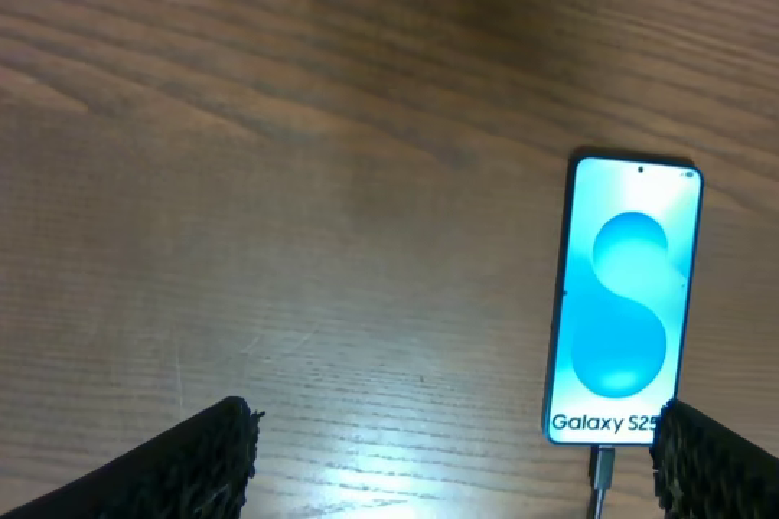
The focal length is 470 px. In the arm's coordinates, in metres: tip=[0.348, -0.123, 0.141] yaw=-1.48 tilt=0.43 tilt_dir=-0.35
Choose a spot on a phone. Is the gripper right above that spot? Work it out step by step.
Phone: pixel (634, 192)
Spot straight below the gripper: (401, 304)
Offset right in the image ≈ 0.122 m
Offset up in the image ≈ 0.059 m
Image right, in the arm's axes = (cos(yaw), sin(yaw)) = (cos(-1.48), sin(-1.48)) = (0.091, -0.996)
Image up, in the arm's axes = (-sin(yaw), cos(yaw)) = (0.996, 0.091)
Move = offset right × image right + offset up × image up = 0.122 × (0.091, -0.996) + 0.059 × (0.996, 0.091) = (0.070, -0.116) m
New position = tip + move = (0.348, -0.123) + (0.070, -0.116) = (0.418, -0.239) m
Length of the move = √(0.070² + (-0.116)²) = 0.135 m
Lined up (within 0.02 m)? 0.135 ≥ 0.02, so no
